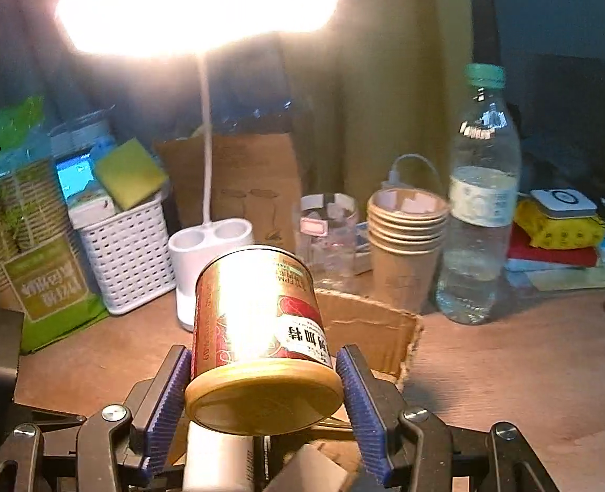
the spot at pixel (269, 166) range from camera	12in
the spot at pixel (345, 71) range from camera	15in
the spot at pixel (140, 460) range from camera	2in
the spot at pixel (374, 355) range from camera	9in
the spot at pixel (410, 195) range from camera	12in
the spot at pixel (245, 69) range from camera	14in
